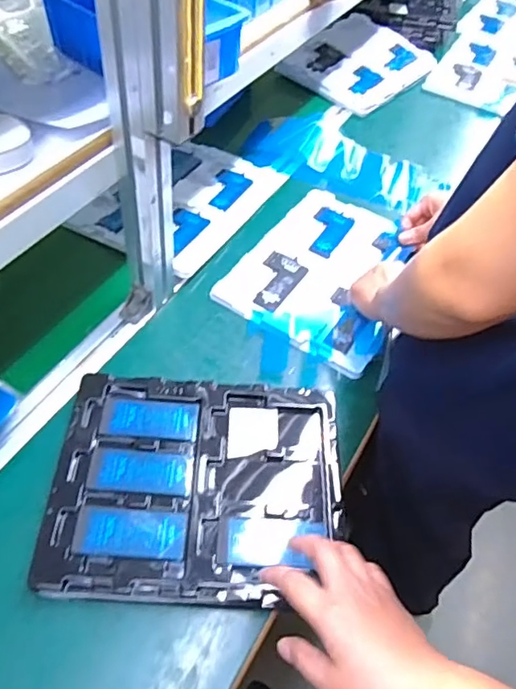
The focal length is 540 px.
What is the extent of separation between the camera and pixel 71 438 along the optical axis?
0.545 metres

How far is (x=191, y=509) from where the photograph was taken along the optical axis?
0.510 meters

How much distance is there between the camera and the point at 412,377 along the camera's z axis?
20.65 inches

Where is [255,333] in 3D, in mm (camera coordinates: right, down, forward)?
(-3, -14, 676)

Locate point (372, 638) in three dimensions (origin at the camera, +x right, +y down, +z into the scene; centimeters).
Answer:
(7.2, 18.5, 34.4)

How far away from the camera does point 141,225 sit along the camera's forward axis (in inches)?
22.82

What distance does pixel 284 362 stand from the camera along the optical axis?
2.138 feet

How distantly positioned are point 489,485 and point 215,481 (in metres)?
0.291

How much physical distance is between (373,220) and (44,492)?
1.924 ft

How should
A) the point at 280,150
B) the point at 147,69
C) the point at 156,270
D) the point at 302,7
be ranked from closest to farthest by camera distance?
the point at 147,69 < the point at 156,270 < the point at 302,7 < the point at 280,150

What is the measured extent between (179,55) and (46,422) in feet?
1.249

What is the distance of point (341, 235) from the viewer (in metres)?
0.801

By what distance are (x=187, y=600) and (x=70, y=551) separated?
0.368ft

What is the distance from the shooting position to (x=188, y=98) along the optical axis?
44.7 cm

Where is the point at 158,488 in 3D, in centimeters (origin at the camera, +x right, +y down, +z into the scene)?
(-9.6, 14.0, 52.1)

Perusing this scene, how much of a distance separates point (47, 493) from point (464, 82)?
1.130 metres

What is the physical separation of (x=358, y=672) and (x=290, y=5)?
778 mm

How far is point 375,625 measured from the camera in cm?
35.2

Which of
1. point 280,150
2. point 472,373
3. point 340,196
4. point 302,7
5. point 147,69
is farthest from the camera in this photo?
point 280,150

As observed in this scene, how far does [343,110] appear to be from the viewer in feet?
3.378

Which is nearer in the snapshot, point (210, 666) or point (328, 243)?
point (210, 666)

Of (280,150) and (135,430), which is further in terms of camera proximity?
(280,150)

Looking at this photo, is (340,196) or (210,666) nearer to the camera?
(210,666)
